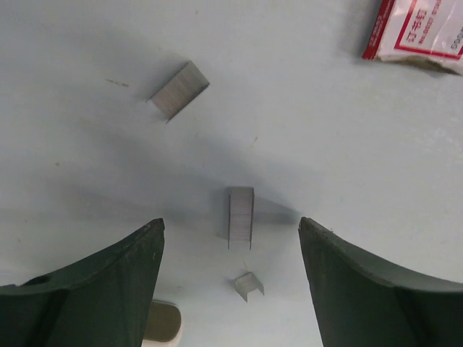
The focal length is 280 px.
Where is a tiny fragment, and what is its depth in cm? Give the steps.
Position in the image: (249, 285)
Edges: (237, 291), (259, 281)
Apparent span = sqrt((259 - 237)^2 + (291 - 281)^2) = 24 px
Physical span: about 1.6 cm
Distance = focal length * physical span / apparent span = 280 * 1.6 / 24 = 18.7 cm
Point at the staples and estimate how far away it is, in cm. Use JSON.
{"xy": [241, 217], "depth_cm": 15.1}
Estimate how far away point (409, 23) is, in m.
0.098
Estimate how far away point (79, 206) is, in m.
0.148
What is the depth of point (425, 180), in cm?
14.0
